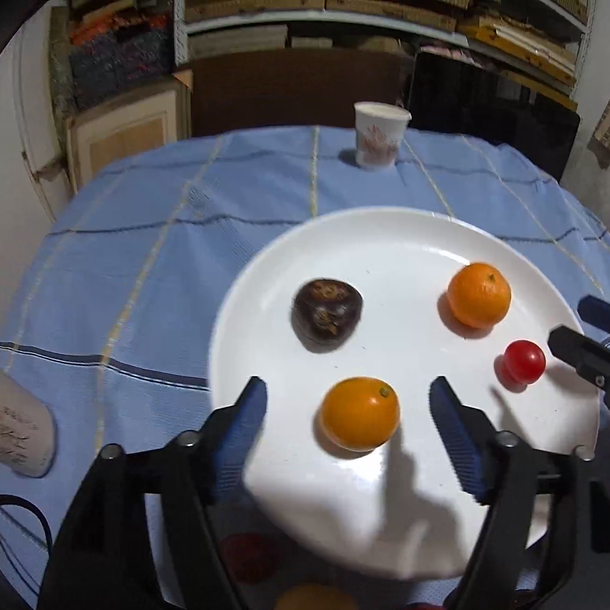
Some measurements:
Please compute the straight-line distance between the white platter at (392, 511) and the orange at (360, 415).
6.1 cm

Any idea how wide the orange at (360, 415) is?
3.6 cm

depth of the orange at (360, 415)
11.6 cm

